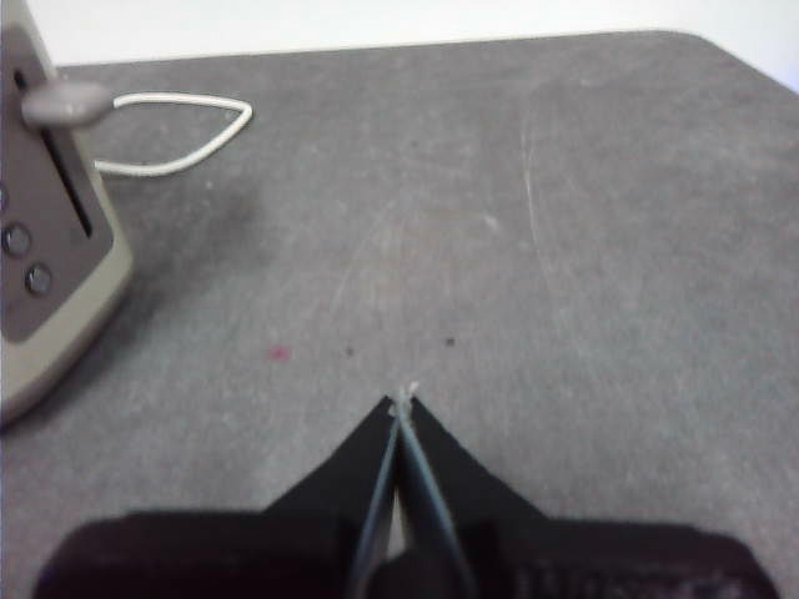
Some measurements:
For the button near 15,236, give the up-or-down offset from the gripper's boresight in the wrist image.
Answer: 1.3 centimetres up.
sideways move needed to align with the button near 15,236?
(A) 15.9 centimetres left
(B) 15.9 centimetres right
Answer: A
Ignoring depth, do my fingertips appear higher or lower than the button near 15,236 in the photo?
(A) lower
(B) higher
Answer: A
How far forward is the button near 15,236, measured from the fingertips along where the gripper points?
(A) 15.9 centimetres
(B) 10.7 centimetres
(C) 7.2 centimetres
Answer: B
